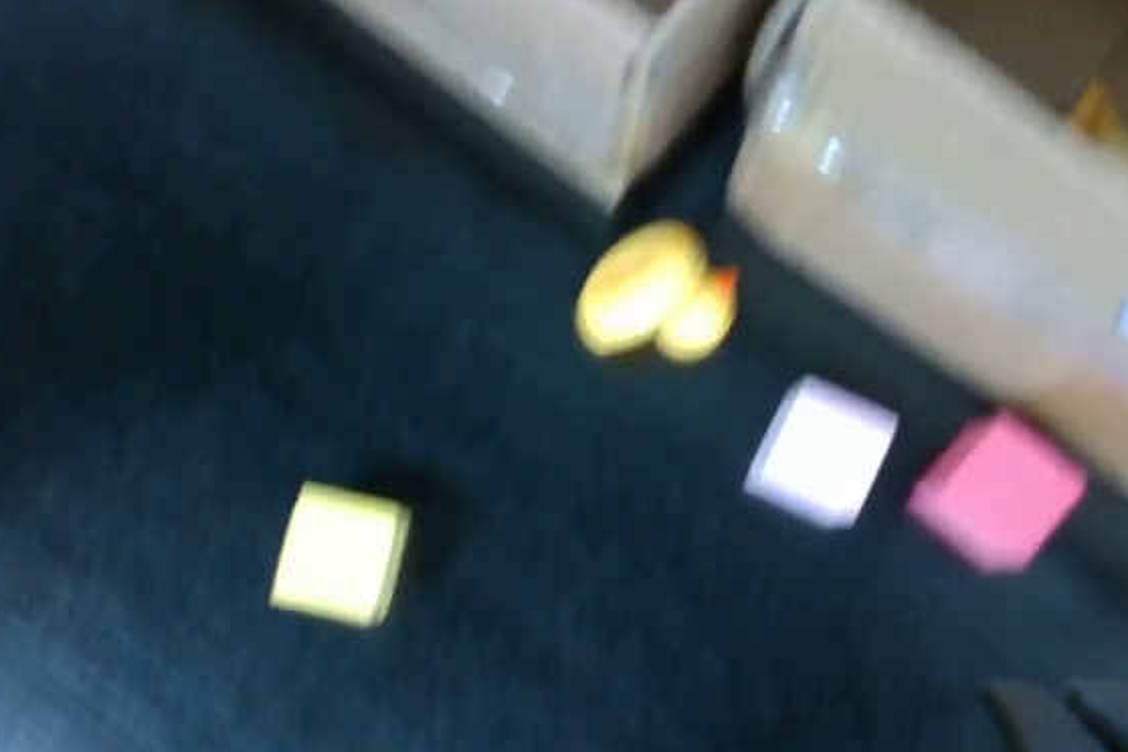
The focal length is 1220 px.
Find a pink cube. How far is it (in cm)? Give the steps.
Location: (1003, 488)
Opposite edges: (955, 547), (1042, 437)
Size in the image = √((1042 − 955)² + (547 − 437)²) = 140 px
Physical size ≈ 5.2 cm
Distance = focal length × physical size / size in the image = 1220 × 5.2 / 140 = 45.3 cm
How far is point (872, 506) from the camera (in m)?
0.46
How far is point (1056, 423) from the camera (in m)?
0.45
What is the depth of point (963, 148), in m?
0.31
